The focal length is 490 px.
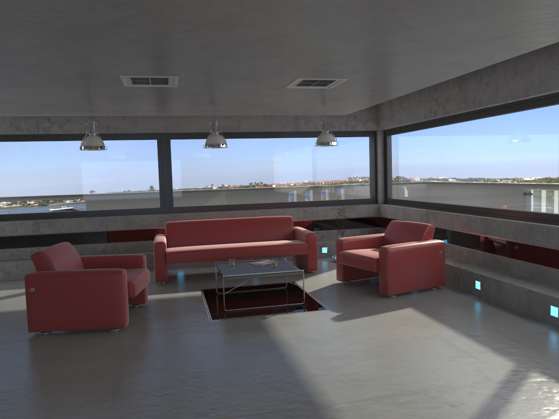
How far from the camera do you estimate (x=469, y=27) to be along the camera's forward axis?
3.50 meters

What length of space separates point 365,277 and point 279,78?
3486 mm

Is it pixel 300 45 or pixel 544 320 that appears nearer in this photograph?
pixel 300 45

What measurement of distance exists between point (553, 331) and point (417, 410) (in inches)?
92.8

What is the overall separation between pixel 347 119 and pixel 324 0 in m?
6.98

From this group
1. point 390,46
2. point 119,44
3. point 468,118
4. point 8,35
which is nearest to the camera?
point 8,35

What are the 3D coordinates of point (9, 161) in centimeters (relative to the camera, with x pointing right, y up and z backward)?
(-470, 84, -855)

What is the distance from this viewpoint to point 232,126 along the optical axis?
30.3 ft

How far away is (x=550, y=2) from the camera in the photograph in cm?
301

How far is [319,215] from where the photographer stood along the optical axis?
9726 mm

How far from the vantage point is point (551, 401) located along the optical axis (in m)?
3.43

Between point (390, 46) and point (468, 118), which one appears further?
point (468, 118)

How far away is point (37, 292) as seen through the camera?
17.0 ft

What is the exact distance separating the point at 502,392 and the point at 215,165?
22.3 feet

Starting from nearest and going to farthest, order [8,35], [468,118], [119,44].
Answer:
[8,35] → [119,44] → [468,118]

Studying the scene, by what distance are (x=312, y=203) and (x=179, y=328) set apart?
196 inches

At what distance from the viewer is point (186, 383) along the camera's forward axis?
390cm

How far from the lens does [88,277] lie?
5.20 m

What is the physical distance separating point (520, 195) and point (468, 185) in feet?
3.65

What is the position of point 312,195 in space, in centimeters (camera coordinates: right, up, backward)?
(66, 28, -983)

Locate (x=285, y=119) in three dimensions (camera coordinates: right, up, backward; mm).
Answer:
(123, 1737, -9450)

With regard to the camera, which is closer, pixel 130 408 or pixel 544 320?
pixel 130 408

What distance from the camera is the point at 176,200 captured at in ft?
30.3
